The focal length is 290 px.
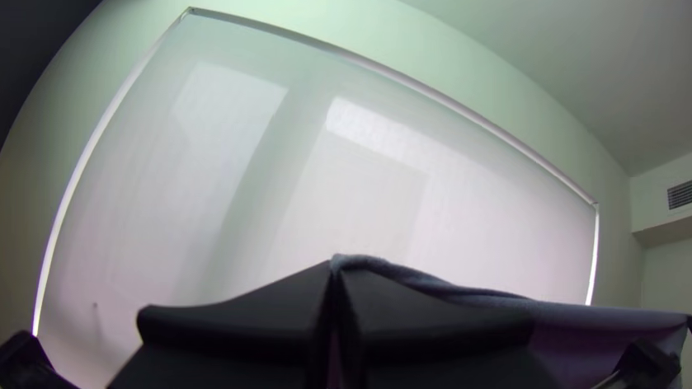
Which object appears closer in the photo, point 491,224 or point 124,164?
point 124,164

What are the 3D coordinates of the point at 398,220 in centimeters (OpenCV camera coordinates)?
(13.3, 6.5, 70.8)

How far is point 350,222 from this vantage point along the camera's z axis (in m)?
0.68

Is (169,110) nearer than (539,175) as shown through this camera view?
Yes

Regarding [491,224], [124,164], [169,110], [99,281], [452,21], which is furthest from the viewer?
[452,21]

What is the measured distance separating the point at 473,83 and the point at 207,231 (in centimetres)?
93.0

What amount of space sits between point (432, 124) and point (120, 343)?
3.513 ft

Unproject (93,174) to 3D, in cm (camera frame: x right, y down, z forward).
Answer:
(-70.2, -5.6, 56.0)

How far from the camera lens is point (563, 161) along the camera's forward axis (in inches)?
34.65

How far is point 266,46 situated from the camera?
766mm

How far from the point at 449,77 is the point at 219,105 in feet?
2.35

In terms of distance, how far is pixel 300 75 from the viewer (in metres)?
0.76

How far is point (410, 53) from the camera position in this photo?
83.3 cm

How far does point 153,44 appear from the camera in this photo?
2.247 feet

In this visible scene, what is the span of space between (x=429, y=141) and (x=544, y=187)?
1.661 feet

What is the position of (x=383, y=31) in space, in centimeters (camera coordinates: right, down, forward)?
(12.9, -54.3, 83.5)

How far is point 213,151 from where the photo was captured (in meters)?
0.65

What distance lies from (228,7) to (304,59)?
0.37 m

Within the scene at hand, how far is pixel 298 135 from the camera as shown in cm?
71.0

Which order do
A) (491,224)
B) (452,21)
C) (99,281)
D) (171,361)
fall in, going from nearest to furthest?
(171,361) → (99,281) → (491,224) → (452,21)

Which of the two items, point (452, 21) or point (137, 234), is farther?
point (452, 21)

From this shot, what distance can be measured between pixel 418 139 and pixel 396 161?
105 millimetres

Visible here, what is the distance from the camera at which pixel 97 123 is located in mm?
588
